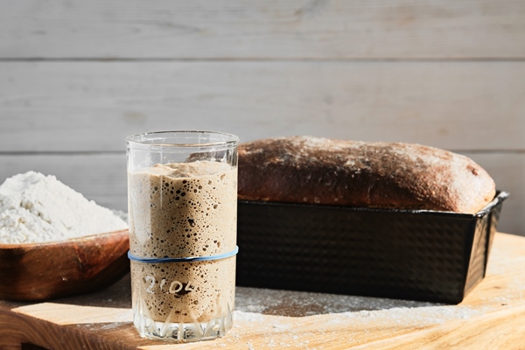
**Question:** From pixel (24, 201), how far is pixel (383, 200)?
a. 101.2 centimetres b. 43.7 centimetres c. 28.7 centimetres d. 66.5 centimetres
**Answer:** c

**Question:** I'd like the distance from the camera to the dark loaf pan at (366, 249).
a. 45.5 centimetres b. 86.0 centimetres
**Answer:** b

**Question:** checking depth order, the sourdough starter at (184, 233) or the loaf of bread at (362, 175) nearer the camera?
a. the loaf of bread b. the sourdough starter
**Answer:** b

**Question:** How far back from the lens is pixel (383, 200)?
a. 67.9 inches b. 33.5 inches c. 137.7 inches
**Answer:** b

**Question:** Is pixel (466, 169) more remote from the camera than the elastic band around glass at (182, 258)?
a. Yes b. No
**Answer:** a

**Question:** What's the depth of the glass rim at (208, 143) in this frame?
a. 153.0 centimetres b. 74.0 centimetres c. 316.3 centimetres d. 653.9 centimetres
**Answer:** b

